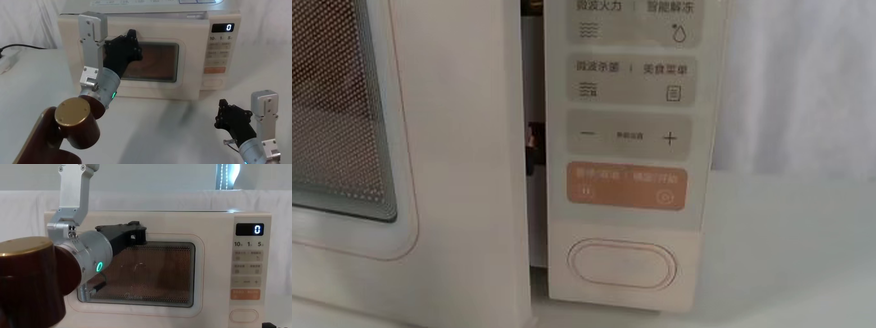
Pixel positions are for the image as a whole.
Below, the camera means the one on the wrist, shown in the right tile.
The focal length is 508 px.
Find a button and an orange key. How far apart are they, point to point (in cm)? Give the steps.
Button: pixel (622, 264), depth: about 26.8 cm
Orange key: pixel (629, 187), depth: about 24.8 cm
Difference in the image plane: about 4.1 cm
Depth difference = 26.8 - 24.8 = 2.0 cm
Total distance = sqrt(difference in the image plane^2 + depth difference^2) = sqrt(4.1^2 + 2.0^2) = 4.6 cm
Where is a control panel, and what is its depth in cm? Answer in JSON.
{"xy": [629, 68], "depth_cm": 22.4}
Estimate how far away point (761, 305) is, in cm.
30.5
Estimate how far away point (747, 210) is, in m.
0.415
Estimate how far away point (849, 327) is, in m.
0.289
